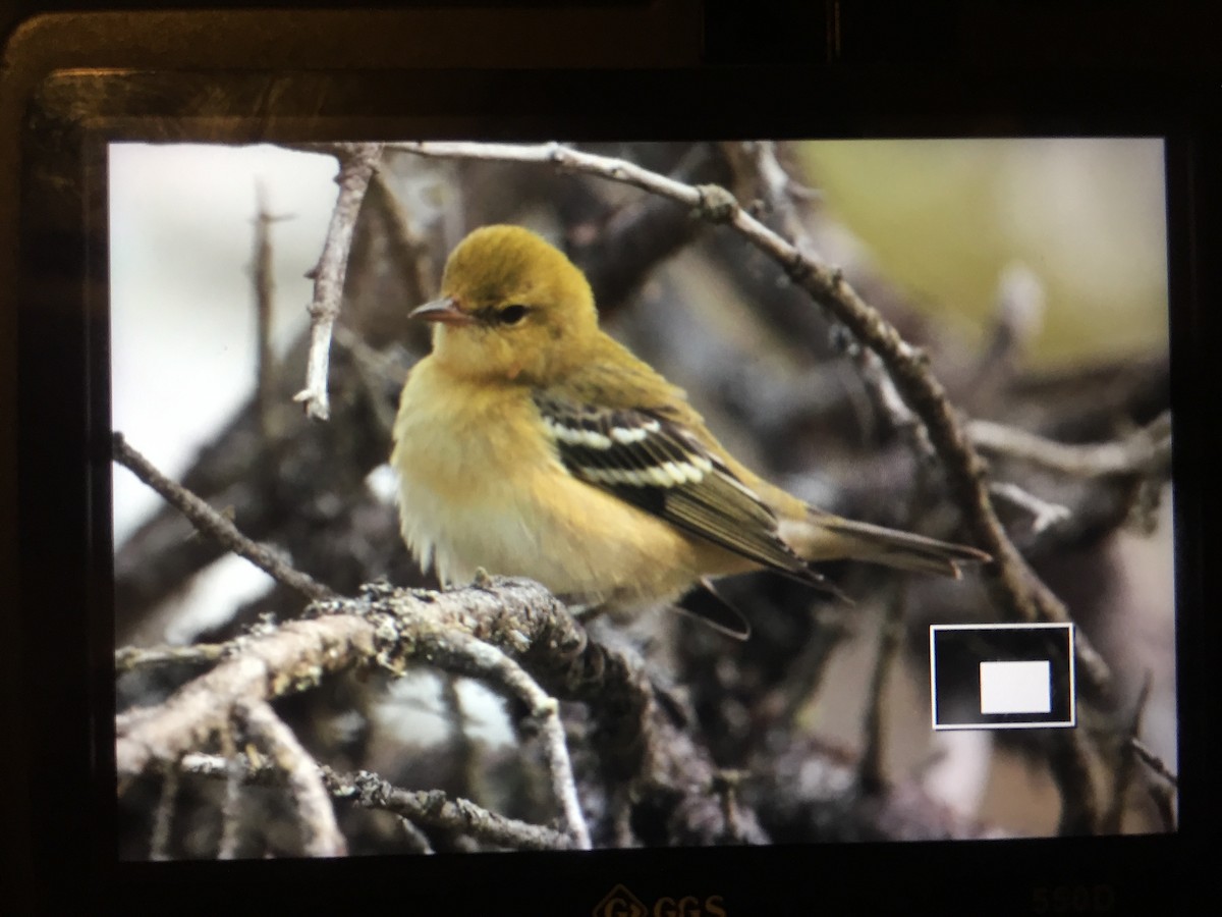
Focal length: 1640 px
Prompt: Work out how long the displayed photograph is. Measure in millimetres. A rough figure will do. Answer in JSON.
Response: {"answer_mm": 63}

Prompt: What depth would a depth sensor at the camera report for the displayed photograph? Measure in millimetres. A rough figure will do. Answer in JSON.
Response: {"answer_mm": 104}

